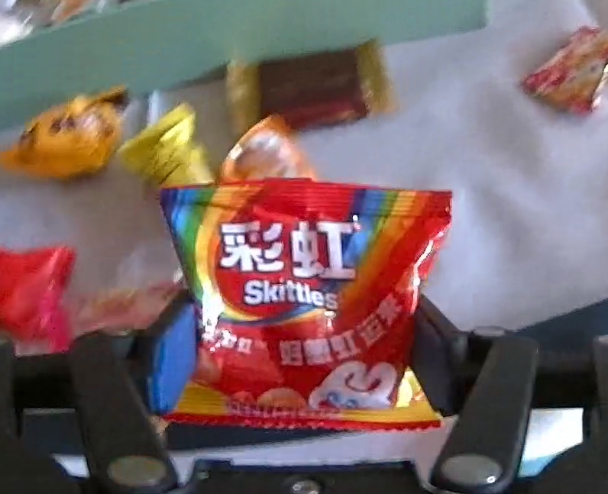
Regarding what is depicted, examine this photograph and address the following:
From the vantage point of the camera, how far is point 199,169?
0.743 ft

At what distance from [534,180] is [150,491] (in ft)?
0.654

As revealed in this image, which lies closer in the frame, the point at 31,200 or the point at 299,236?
the point at 299,236

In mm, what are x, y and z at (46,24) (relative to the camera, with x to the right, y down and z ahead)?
(-163, -136, 310)

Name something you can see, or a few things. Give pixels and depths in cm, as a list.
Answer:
- red packet [3,294]: 22.2 cm
- brown bar [312,92]: 24.9 cm
- small red candy [580,69]: 22.2 cm

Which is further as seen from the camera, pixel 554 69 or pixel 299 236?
pixel 554 69

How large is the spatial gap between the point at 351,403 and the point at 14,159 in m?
0.204

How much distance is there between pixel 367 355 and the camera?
4.71 inches

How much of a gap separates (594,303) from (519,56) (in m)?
0.125

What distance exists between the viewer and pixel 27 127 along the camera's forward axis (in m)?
0.244

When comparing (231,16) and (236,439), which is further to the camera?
(231,16)

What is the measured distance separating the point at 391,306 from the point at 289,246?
0.025m

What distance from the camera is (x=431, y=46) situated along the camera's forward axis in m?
0.257

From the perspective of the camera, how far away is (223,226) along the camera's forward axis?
0.116 m

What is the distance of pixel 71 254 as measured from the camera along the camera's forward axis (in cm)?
23.9

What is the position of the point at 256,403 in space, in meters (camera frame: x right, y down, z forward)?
(-0.010, 0.035, 0.124)

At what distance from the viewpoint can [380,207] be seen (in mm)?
112

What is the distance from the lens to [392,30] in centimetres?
25.6
